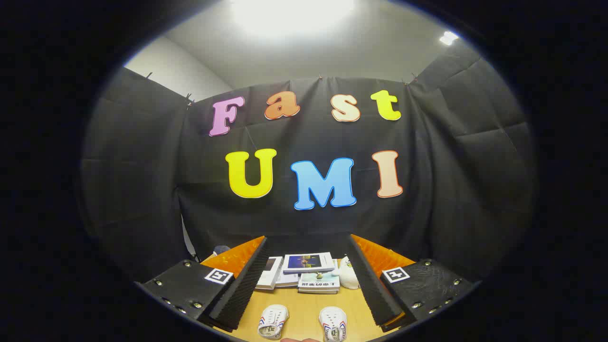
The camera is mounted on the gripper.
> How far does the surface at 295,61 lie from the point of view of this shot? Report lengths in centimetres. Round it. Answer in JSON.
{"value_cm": 160}
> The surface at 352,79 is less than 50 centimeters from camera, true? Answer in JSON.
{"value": false}
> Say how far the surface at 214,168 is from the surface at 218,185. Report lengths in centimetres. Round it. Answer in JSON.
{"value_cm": 13}
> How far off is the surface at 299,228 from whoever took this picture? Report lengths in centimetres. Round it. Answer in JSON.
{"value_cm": 84}
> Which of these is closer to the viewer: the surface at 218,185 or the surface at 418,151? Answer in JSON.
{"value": "surface at 418,151"}
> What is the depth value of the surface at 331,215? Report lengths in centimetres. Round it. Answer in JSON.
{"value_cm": 83}
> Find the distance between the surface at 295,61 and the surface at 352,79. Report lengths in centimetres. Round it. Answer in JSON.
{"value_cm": 142}
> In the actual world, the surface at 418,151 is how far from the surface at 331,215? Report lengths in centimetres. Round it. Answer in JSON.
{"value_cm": 68}
